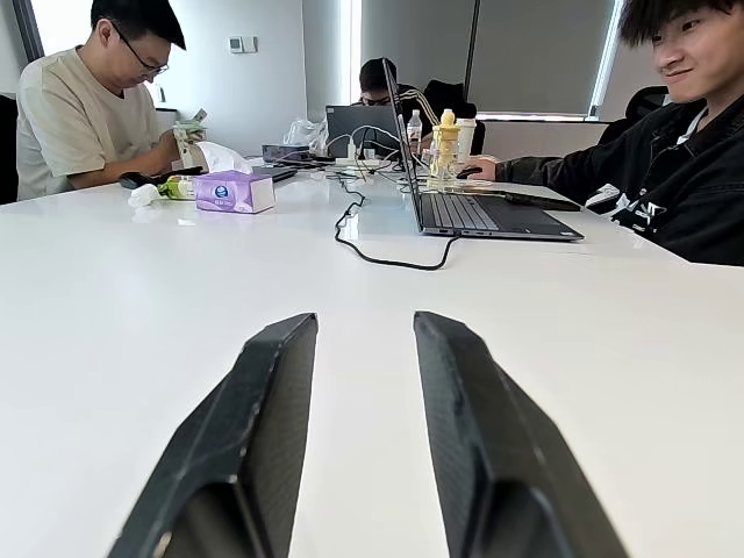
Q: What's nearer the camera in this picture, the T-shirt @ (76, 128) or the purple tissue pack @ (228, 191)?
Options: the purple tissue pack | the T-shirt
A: the purple tissue pack
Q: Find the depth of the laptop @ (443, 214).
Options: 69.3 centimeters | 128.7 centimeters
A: 69.3 centimeters
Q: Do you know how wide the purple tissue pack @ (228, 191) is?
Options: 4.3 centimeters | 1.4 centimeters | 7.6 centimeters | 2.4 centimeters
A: 7.6 centimeters
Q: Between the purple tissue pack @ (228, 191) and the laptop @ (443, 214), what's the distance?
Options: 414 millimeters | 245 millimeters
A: 414 millimeters
